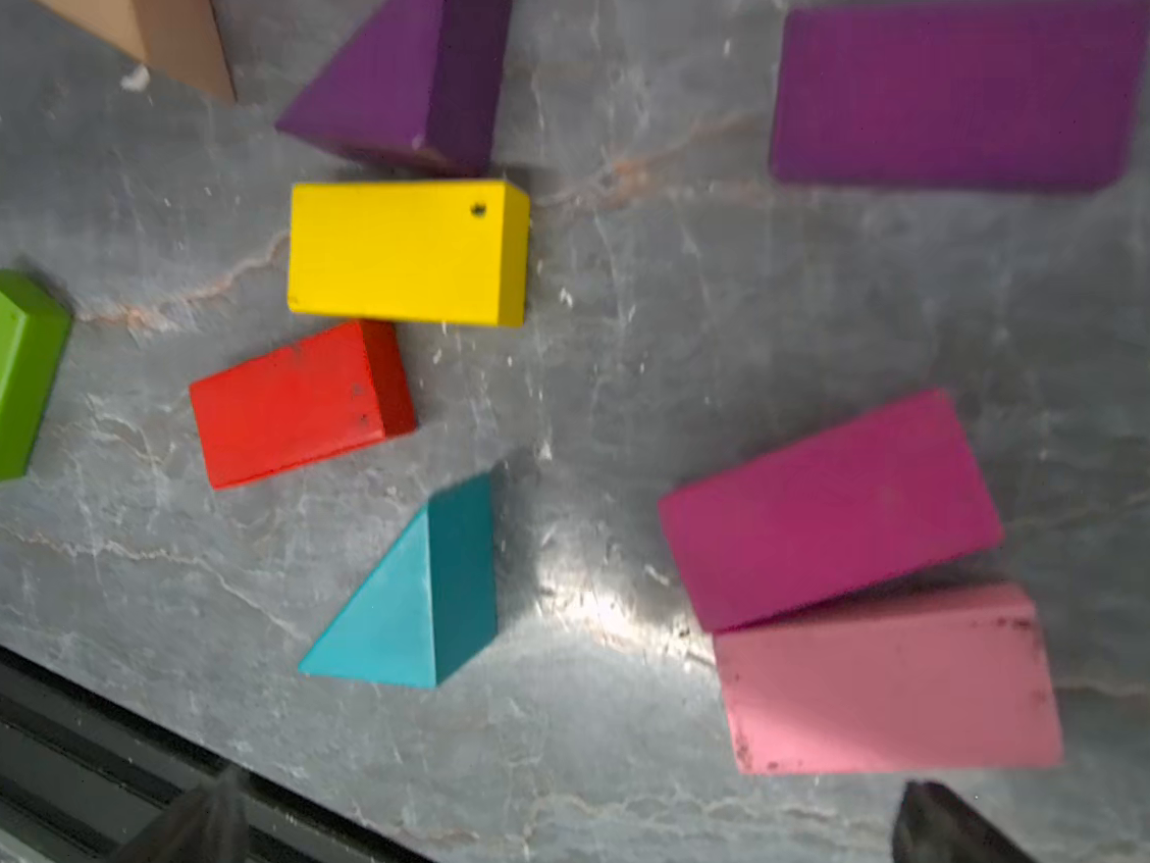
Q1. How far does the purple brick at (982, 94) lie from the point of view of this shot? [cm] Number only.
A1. 12.1

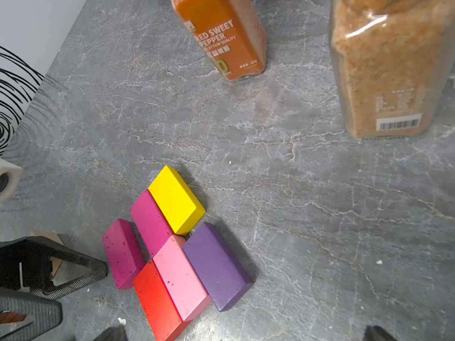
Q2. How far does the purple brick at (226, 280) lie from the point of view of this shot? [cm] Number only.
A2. 18.1

